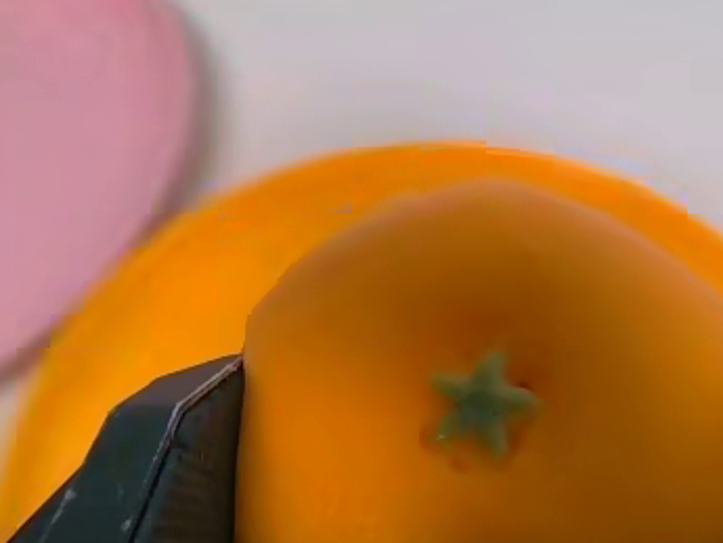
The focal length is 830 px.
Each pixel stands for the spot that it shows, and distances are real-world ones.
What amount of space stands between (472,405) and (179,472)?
28mm

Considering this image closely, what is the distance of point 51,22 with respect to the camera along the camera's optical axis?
1.037 ft

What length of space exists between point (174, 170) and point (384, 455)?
20.7cm

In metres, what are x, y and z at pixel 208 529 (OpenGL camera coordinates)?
(-0.015, -0.025, -0.079)

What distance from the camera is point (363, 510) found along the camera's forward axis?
0.255 ft

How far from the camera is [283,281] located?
100mm

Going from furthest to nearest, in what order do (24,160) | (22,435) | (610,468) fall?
1. (24,160)
2. (22,435)
3. (610,468)

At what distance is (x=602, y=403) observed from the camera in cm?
7.9

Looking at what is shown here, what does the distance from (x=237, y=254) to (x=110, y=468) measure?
6.31 inches

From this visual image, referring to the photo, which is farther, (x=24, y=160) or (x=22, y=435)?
(x=24, y=160)

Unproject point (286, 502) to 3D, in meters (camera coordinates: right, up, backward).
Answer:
(-0.007, -0.023, -0.081)

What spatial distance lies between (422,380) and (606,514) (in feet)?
0.07

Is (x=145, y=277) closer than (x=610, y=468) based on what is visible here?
No

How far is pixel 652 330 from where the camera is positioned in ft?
0.27

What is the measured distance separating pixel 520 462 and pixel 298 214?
167mm

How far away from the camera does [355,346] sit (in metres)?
0.09

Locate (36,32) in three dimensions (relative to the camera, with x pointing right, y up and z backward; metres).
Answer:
(-0.119, 0.088, -0.314)

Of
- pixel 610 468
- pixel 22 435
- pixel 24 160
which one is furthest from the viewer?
pixel 24 160

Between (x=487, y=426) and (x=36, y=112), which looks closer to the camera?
(x=487, y=426)

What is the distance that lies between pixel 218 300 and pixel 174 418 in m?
0.15

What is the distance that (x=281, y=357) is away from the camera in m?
0.09

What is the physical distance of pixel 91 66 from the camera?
302 mm

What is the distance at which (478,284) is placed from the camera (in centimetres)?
8.5
